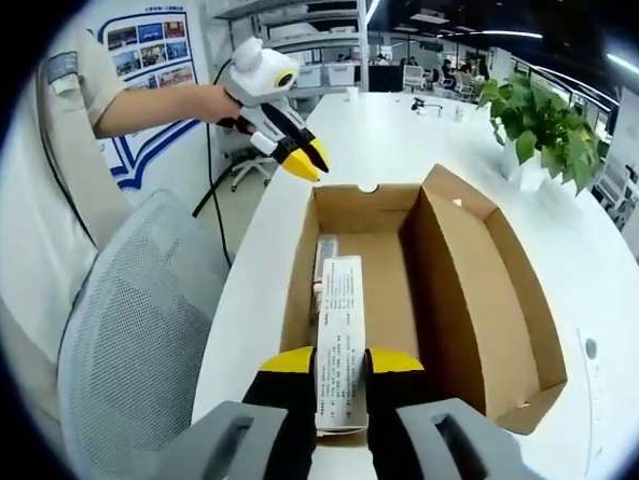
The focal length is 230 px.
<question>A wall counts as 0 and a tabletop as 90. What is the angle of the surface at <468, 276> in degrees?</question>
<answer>60</answer>
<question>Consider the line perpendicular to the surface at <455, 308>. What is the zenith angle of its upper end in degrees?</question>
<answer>83</answer>
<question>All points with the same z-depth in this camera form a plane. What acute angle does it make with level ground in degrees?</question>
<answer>45</answer>
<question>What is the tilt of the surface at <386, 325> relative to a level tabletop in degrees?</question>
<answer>1</answer>
